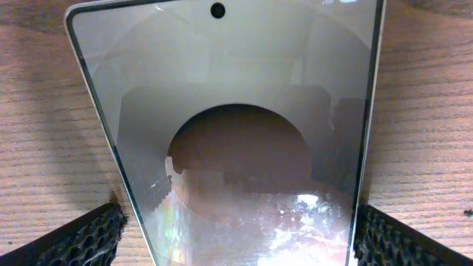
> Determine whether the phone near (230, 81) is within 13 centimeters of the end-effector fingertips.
Yes.
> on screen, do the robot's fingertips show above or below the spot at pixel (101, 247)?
Above.
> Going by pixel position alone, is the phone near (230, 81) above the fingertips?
Yes.
